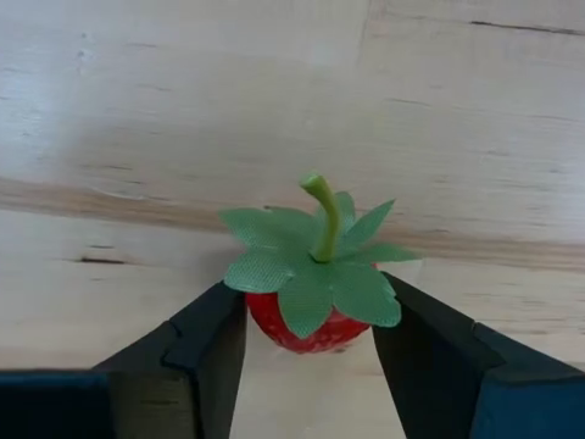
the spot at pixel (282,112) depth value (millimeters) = 95
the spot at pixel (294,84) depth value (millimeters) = 93
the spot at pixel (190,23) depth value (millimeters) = 87
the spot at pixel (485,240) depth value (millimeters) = 114
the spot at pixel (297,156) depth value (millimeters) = 100
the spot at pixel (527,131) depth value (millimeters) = 103
